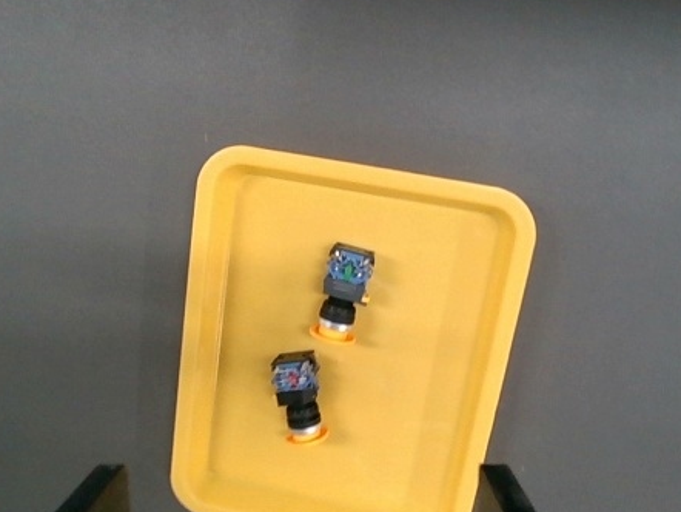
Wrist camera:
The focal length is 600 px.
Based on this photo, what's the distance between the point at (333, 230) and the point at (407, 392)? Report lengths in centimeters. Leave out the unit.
15.4
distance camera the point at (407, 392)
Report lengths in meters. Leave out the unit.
0.515
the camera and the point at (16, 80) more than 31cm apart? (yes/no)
Yes.
